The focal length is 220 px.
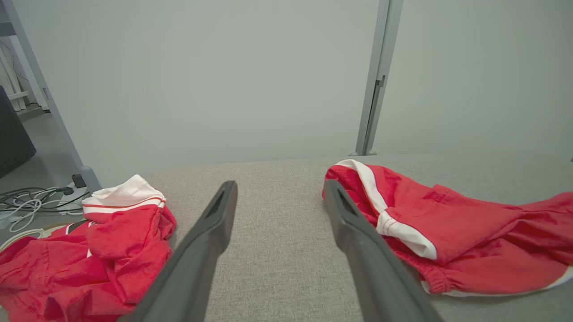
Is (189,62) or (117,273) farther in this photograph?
(189,62)

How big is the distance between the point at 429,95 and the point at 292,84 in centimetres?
46.6

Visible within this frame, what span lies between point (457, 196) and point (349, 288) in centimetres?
18.8

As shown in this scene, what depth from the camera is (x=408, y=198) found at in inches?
11.49

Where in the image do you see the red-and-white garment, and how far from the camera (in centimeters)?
(103,250), 19.1 centimeters

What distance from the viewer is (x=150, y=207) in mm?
243

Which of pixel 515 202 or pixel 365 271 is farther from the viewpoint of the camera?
pixel 515 202

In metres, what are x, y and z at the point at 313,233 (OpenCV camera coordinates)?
(0.035, 0.079, 0.281)

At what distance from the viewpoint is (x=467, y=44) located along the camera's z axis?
65.2 centimetres

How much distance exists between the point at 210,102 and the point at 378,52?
1.734 ft

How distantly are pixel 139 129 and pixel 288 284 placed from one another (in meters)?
0.706

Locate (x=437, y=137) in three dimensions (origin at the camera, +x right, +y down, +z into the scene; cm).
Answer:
(56.3, -12.5, 81.0)

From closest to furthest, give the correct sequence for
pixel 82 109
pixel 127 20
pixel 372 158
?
pixel 372 158 < pixel 127 20 < pixel 82 109

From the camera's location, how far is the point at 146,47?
0.581 meters

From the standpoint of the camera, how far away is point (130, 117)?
2.189 feet

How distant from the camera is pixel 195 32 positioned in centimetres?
57.8

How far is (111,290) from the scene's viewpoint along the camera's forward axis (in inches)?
7.50

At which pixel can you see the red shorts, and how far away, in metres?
(447, 223), 0.231 metres

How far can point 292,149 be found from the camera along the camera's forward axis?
774 mm
